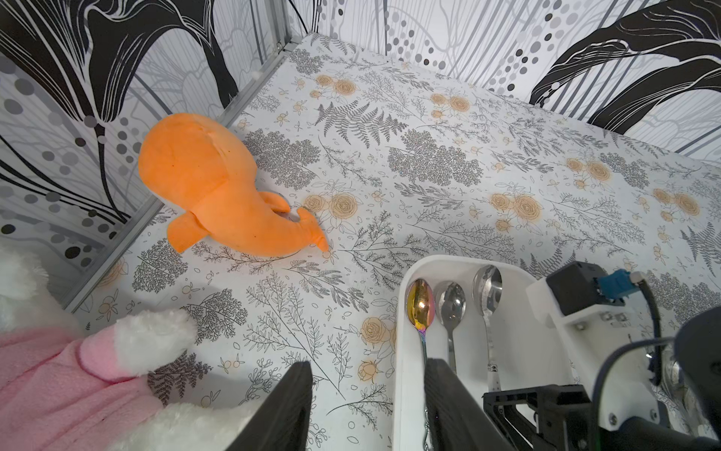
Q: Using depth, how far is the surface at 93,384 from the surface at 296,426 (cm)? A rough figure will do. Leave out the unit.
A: 23
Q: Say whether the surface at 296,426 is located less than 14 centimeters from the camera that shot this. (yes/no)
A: yes
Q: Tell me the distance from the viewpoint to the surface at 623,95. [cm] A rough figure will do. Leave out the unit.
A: 44
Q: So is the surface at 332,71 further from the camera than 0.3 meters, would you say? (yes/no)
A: yes
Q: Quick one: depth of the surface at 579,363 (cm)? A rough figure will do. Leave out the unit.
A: 17
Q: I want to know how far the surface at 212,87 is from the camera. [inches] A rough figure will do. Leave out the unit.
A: 17
